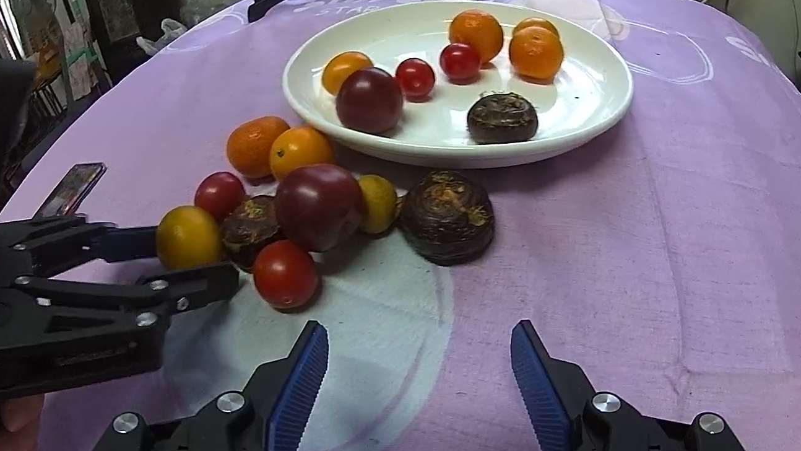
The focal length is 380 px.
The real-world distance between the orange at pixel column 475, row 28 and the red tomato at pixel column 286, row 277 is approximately 9 inches.
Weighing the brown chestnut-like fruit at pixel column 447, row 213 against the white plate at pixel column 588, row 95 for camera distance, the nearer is the brown chestnut-like fruit.
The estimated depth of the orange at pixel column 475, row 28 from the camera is 10 inches.
